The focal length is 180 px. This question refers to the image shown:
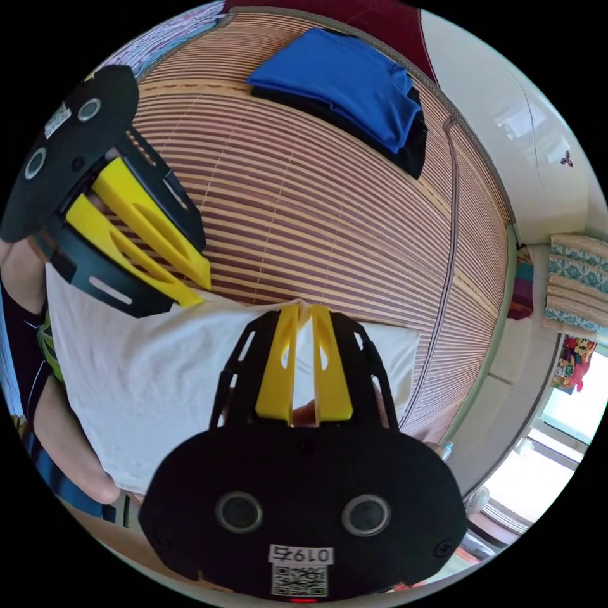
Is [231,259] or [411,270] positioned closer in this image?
[231,259]

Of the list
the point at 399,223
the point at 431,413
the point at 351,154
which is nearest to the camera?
the point at 351,154

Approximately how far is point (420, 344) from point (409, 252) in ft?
0.880

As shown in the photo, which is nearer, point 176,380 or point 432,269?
point 176,380

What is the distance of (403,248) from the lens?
0.356 m

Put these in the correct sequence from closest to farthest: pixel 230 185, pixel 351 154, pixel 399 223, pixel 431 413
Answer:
1. pixel 230 185
2. pixel 351 154
3. pixel 399 223
4. pixel 431 413

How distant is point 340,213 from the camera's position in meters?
0.286

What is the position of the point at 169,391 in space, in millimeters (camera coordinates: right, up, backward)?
(-237, -146, -235)

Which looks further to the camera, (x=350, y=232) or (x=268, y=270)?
(x=350, y=232)

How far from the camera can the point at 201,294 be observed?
8.73 inches

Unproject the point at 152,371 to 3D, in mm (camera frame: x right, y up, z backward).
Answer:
(-255, -108, -220)

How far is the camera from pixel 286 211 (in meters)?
0.253

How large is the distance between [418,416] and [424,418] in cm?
11.3

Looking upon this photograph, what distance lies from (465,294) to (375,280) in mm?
511

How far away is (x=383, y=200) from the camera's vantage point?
314 mm

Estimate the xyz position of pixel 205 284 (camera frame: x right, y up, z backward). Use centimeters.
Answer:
(-13.3, 3.1, -21.4)

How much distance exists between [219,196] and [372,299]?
0.329 m

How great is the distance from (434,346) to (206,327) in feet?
2.086

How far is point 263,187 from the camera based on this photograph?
232 millimetres

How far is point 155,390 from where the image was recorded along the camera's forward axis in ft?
0.743

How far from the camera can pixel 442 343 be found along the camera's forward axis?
20.04 inches

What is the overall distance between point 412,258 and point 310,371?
347 mm

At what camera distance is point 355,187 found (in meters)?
0.286
